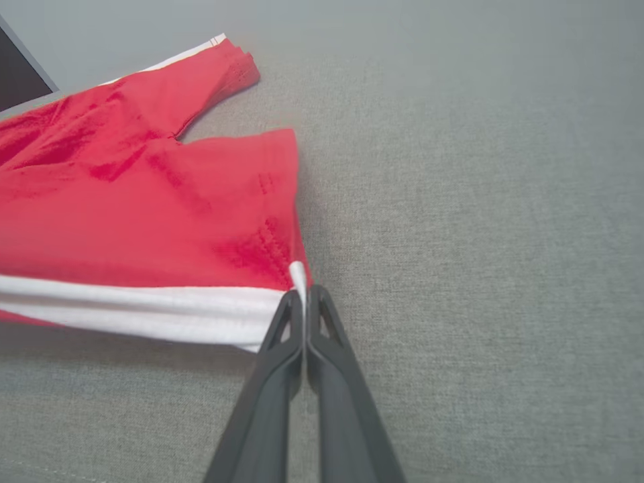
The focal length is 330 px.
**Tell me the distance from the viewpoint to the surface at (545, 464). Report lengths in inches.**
3.9 in.

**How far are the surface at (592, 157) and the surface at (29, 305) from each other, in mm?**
277 mm.

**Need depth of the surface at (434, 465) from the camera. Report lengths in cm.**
10.5 cm.

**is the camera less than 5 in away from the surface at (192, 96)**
No.

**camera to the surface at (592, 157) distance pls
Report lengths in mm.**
160 mm.

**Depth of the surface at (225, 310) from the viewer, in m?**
0.133 m.

